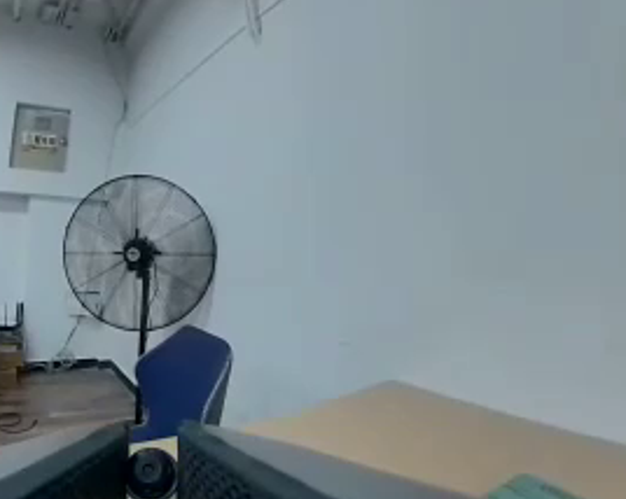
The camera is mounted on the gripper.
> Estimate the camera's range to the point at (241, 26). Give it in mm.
~1512 mm
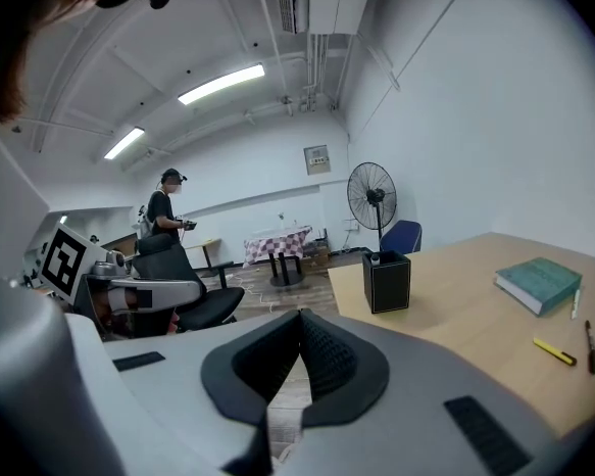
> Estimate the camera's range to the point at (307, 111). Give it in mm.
~2573 mm
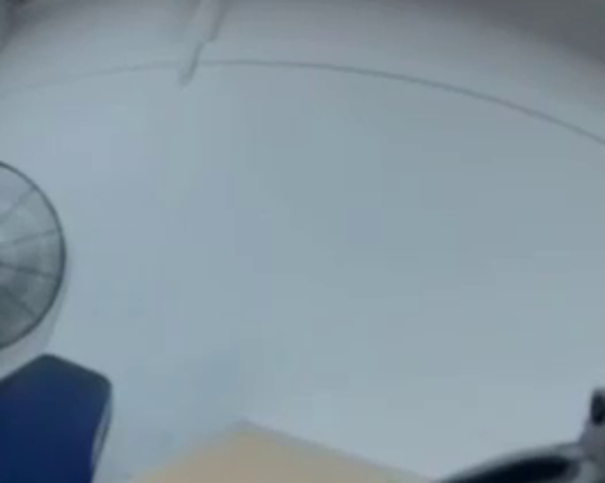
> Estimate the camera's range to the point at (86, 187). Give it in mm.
~1355 mm
